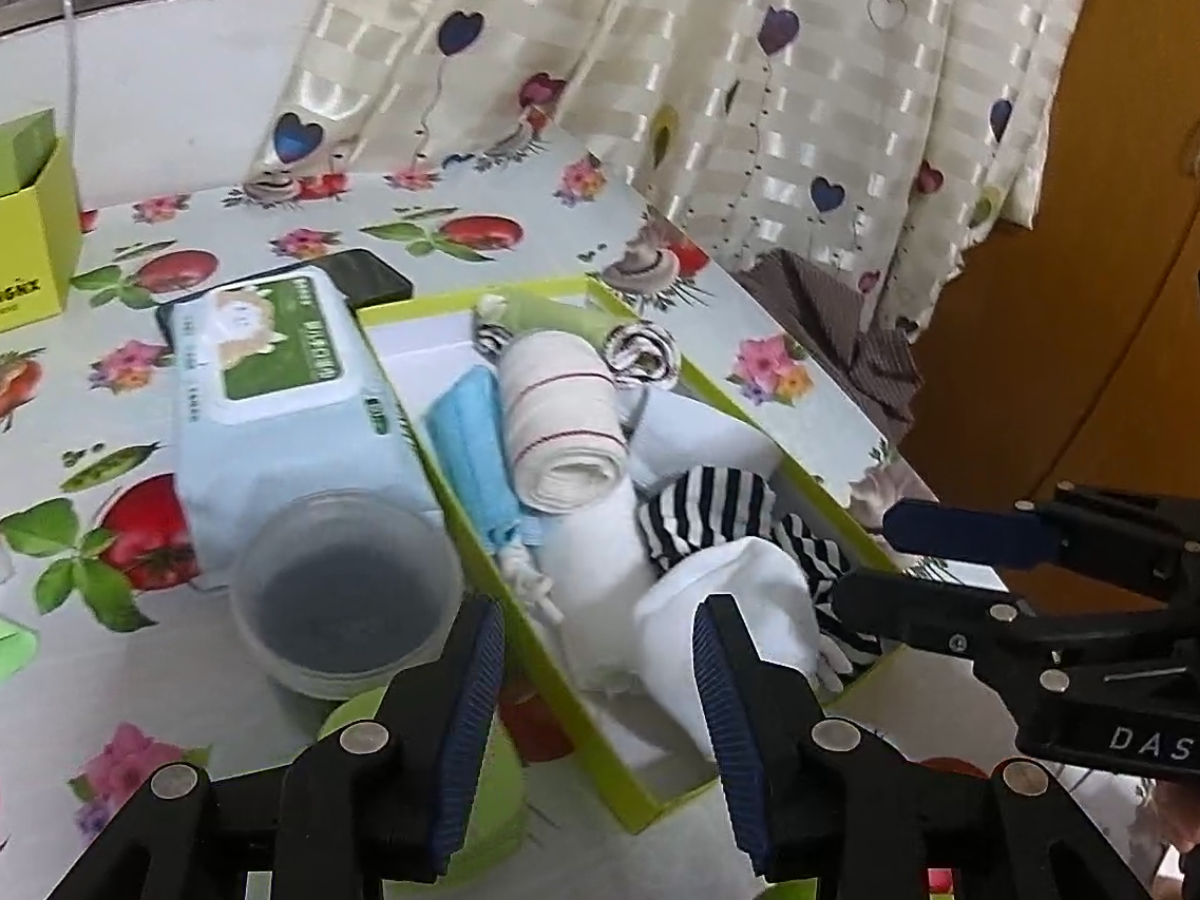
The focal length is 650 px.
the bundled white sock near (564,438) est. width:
0.044m
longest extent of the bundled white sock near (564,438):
0.074m
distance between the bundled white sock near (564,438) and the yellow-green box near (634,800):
0.126m
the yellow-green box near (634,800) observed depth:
0.175m
